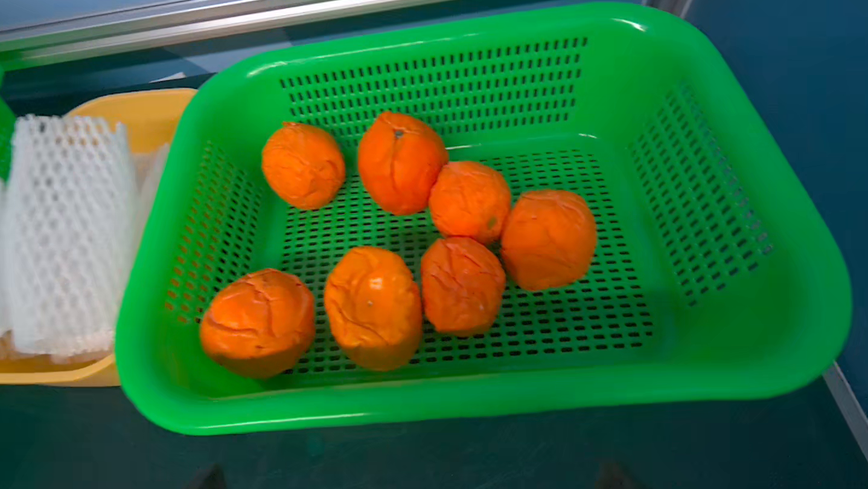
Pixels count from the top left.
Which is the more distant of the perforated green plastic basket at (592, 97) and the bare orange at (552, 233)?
The perforated green plastic basket.
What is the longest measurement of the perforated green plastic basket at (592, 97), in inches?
About 14.8in.
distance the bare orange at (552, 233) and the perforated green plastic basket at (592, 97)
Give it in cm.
About 14.1cm.
